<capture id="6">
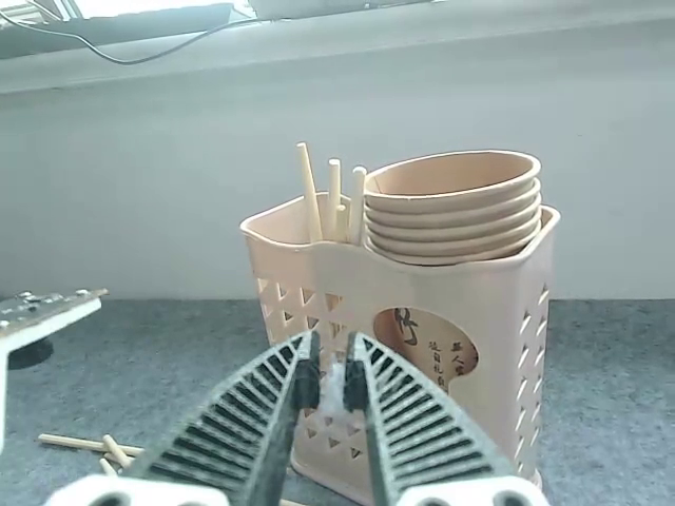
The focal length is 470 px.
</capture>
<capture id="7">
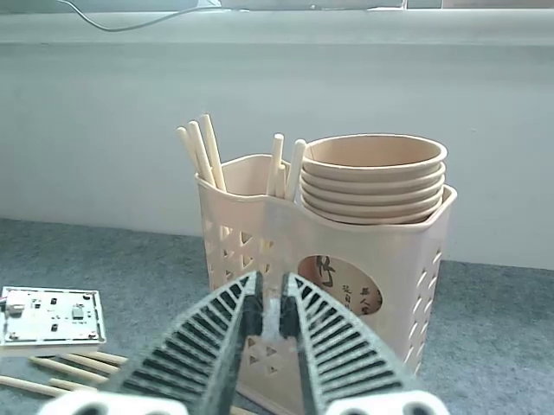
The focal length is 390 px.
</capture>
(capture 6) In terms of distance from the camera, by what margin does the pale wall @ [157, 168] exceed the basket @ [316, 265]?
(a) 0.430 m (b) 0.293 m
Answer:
(b) 0.293 m
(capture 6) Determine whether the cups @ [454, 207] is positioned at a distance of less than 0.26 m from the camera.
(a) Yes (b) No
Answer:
(a) Yes
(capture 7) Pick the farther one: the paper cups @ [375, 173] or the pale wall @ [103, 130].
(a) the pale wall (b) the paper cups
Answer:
(a) the pale wall
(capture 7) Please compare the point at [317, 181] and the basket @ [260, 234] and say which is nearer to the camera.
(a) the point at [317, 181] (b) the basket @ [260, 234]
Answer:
(a) the point at [317, 181]
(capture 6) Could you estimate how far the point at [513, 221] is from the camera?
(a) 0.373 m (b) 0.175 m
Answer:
(b) 0.175 m
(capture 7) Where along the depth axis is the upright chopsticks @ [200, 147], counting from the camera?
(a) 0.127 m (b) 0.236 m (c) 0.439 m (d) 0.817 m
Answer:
(b) 0.236 m
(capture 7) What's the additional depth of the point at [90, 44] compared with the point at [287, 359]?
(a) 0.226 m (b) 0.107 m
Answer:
(a) 0.226 m
